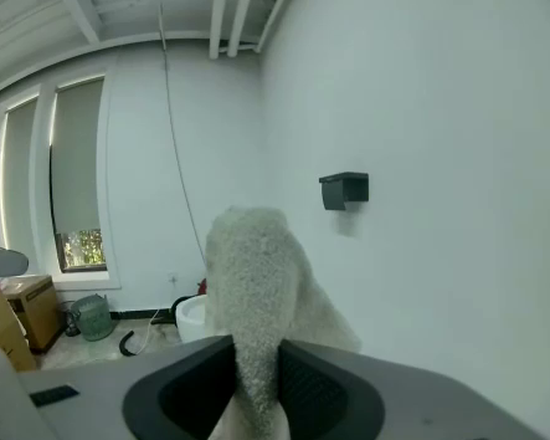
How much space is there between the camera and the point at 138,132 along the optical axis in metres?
1.390

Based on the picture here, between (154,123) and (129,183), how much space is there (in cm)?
60.3

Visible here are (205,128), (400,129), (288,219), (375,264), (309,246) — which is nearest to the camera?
(400,129)

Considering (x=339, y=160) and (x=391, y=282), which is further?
(x=339, y=160)

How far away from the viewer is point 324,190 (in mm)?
766

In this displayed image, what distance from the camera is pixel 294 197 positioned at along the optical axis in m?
1.228

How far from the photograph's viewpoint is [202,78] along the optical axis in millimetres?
1556

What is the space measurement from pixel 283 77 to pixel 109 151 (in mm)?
1628

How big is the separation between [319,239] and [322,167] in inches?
14.58

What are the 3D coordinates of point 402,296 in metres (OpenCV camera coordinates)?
(0.421, 0.236, 0.523)

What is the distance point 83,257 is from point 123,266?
71.0 cm

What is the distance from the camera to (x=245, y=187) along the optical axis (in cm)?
173.3

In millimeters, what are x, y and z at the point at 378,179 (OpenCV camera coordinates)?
(365, -146, 629)

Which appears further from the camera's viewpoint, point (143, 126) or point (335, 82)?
point (143, 126)

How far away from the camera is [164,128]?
1474 mm

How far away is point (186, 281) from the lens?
159.3 cm

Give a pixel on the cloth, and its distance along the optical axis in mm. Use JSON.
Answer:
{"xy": [256, 285], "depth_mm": 101}

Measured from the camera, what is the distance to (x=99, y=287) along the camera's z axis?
4.192 ft
